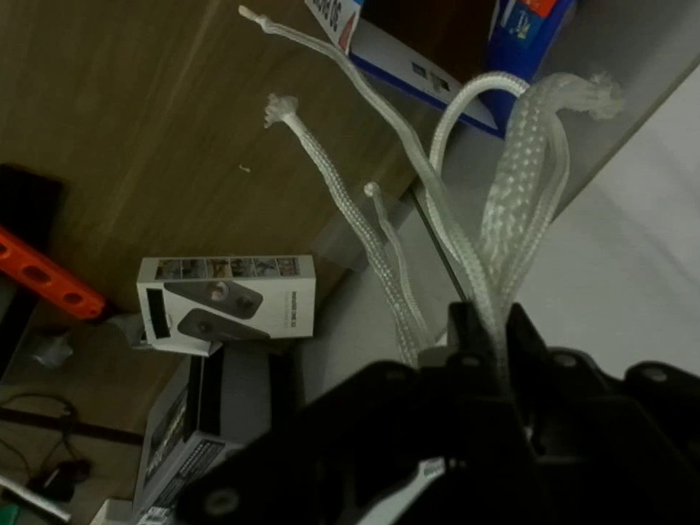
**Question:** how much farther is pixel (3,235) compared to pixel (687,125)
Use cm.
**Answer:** 25.3 centimeters.

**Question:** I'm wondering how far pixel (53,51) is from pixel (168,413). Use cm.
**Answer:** 50.9 centimeters.

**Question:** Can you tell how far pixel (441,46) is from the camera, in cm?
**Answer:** 64.2 centimeters.

